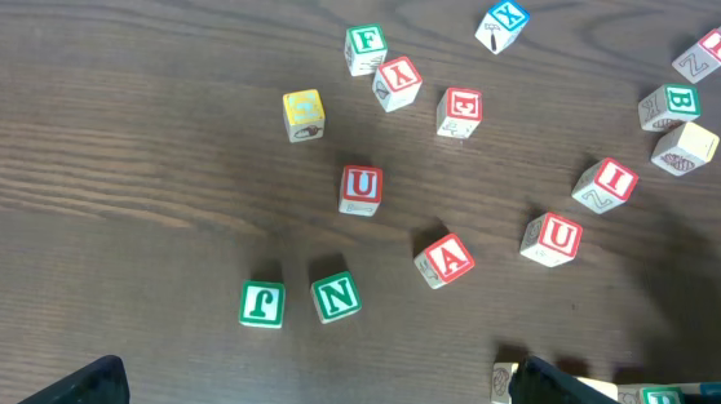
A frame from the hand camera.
Measured from the camera, the green-lettered cube located at <262, 297> is thirty centimetres away.
The green-lettered cube located at <262, 297> lies to the gripper's left.
To bring the tool in line with the red-faced cube located at <443, 262>, nudge it right.
In the pointing direction, the distance still to close between the jaws and the red-faced cube located at <443, 262> is twenty centimetres.
